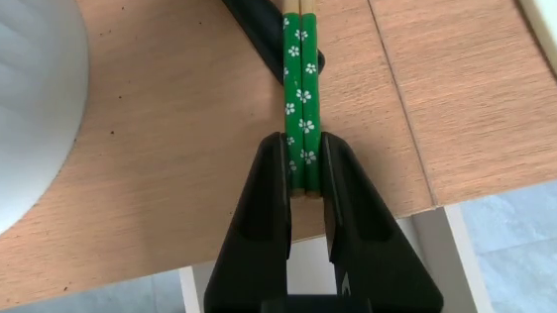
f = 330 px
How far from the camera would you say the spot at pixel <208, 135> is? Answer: About 6.1 in.
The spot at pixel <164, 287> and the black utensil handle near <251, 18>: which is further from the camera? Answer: The spot at pixel <164, 287>.
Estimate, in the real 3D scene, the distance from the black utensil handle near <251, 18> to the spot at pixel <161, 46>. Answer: About 2.0 in.
